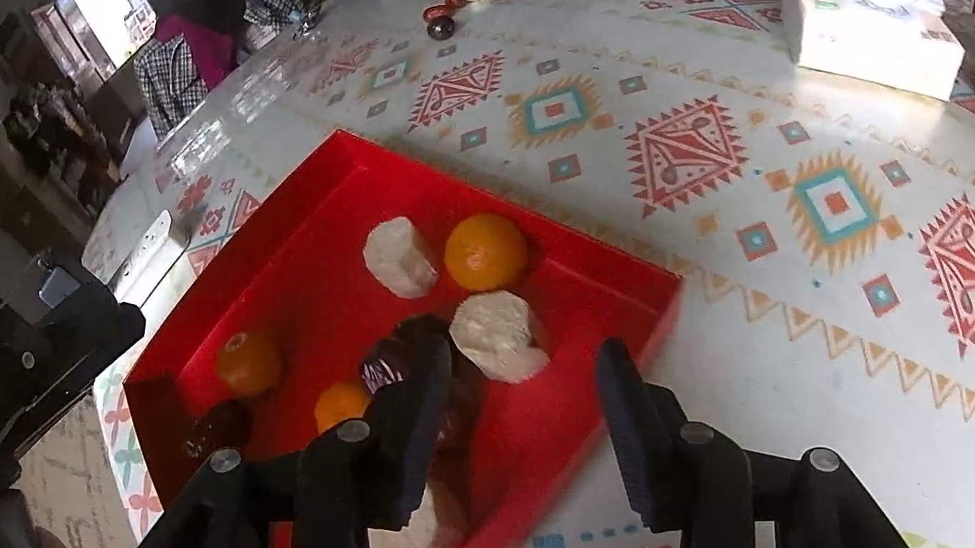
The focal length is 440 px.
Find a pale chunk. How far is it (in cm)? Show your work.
Position in the image: (499, 335)
Edge pixels: (476, 294), (520, 382)
Apparent size = sqrt((520 - 476)^2 + (382 - 294)^2) = 98 px
Actual size: about 3.9 cm
Distance from the camera = focal length * actual size / apparent size = 440 * 3.9 / 98 = 17.5 cm
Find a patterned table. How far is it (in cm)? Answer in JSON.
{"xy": [779, 199], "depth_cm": 19.4}
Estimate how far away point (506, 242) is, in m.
0.182
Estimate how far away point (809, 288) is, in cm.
16.3
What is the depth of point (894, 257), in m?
0.157
